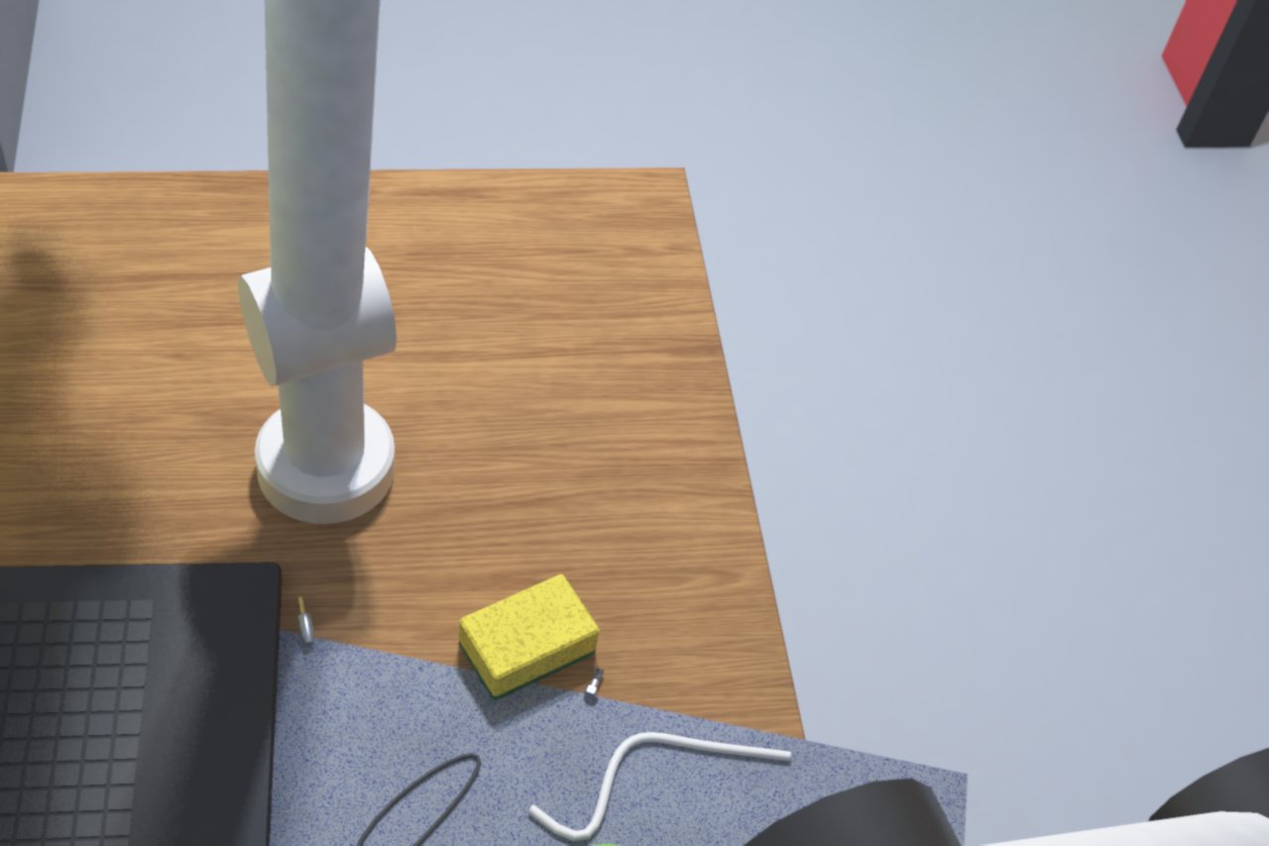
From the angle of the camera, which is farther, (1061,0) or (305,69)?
(1061,0)

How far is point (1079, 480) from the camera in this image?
2210 mm

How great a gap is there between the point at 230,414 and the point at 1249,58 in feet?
5.943

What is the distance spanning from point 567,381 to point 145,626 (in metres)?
0.411

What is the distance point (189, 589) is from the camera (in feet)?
4.077

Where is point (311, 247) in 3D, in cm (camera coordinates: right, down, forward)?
(-20.9, -11.4, 107.3)

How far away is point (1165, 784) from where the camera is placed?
1.936m

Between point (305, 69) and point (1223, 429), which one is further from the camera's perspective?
point (1223, 429)

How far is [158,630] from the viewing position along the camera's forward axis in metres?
1.218

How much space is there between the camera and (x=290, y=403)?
48.56 inches

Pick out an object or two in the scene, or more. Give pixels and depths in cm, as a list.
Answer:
- sponge (527, 637): 122.2 cm
- bolt (593, 687): 123.1 cm

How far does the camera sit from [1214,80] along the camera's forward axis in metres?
2.564

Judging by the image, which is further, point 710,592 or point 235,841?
point 710,592

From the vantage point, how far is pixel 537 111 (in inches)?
100.67

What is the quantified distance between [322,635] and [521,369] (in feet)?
1.014

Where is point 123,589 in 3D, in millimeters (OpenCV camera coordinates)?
(-381, 125, 1236)

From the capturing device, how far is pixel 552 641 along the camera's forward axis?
48.10 inches

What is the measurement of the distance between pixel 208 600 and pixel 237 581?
0.085 feet
